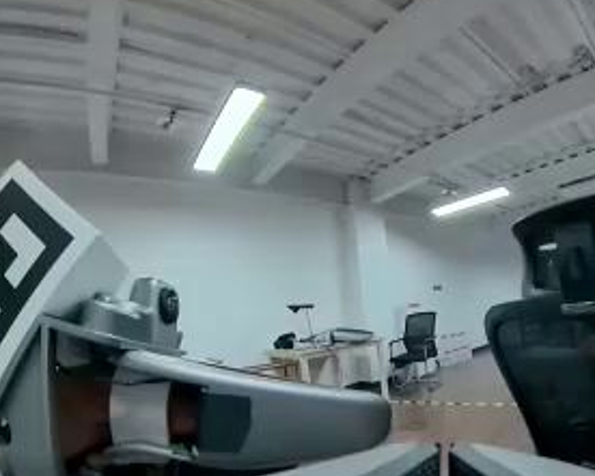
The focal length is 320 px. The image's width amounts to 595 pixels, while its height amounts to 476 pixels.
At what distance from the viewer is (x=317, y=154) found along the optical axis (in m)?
4.276

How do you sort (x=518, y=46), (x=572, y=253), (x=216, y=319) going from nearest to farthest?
(x=572, y=253) < (x=518, y=46) < (x=216, y=319)

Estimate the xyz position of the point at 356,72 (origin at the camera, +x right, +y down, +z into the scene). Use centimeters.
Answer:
(38.4, -131.6, 250.1)

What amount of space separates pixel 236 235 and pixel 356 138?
1.832m

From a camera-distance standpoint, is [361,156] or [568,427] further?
[361,156]

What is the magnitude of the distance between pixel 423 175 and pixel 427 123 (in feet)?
2.299

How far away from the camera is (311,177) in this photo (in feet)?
15.413

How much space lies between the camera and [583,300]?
34.7cm

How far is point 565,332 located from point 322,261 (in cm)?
414.8

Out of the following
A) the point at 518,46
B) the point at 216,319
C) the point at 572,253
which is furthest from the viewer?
the point at 216,319

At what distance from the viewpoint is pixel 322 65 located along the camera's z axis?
8.958 ft

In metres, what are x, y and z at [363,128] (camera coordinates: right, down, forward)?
(0.672, -1.245, 3.631)

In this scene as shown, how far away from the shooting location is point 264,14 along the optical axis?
225.5 centimetres

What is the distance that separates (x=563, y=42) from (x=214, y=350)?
15.110 ft

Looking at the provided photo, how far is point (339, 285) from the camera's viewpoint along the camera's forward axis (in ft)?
15.040

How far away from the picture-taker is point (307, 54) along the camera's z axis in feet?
8.625

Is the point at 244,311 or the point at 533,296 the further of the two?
the point at 244,311

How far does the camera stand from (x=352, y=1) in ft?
6.779

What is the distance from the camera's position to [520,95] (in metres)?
2.643

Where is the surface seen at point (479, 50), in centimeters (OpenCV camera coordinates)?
(132.9, -161.1, 223.8)

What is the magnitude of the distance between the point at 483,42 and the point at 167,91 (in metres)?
2.776

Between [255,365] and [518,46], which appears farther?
[255,365]

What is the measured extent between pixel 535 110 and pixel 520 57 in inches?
24.92
